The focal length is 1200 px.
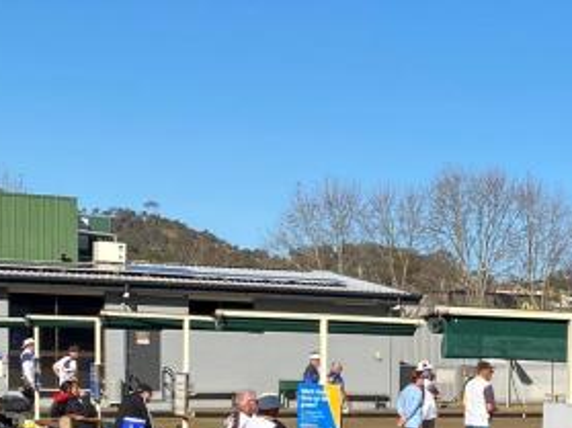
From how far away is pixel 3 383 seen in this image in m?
32.1

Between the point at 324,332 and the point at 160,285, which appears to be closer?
the point at 324,332

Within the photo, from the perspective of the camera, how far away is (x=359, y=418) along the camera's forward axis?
108 ft

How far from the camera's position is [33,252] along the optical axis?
4249cm

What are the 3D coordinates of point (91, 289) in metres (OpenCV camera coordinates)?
(-5.67, 2.22, 35.26)

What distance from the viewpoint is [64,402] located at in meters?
20.0

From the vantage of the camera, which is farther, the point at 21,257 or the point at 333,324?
the point at 21,257

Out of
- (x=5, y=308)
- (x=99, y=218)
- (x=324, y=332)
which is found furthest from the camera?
(x=99, y=218)

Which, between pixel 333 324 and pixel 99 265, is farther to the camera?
pixel 99 265

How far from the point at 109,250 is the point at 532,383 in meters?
15.7

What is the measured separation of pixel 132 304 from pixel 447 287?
4438 centimetres

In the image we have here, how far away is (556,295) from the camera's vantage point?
75115 mm

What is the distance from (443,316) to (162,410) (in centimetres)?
2499

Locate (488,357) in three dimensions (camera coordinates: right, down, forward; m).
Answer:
(1.42, 1.00, 8.28)

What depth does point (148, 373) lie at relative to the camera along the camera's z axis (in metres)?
35.5

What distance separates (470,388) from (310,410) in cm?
425

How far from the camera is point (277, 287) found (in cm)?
3808

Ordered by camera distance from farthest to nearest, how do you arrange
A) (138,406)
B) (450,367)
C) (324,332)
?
1. (450,367)
2. (138,406)
3. (324,332)

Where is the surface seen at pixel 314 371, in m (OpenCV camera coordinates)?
(0.33, 1.80, 13.59)

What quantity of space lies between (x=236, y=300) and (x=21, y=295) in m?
6.37

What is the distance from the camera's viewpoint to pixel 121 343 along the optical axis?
3502cm

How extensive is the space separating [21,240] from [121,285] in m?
8.53

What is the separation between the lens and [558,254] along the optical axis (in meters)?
75.8
